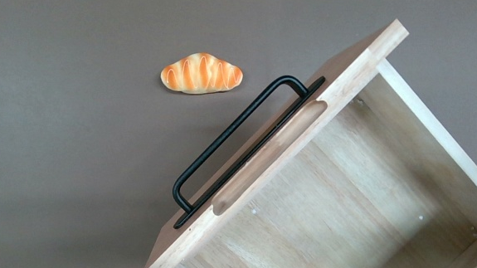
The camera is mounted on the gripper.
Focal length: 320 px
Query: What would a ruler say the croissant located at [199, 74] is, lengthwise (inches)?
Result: 5.0
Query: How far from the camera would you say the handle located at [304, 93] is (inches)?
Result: 11.8
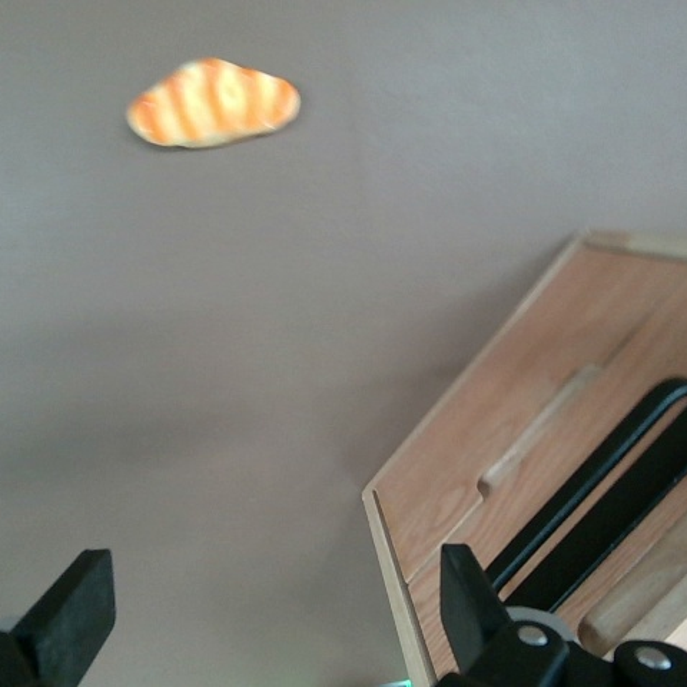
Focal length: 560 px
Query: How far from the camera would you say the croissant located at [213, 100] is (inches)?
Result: 16.4
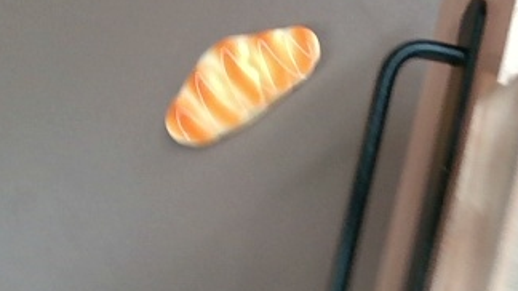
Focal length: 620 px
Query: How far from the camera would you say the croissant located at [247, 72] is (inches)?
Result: 17.6
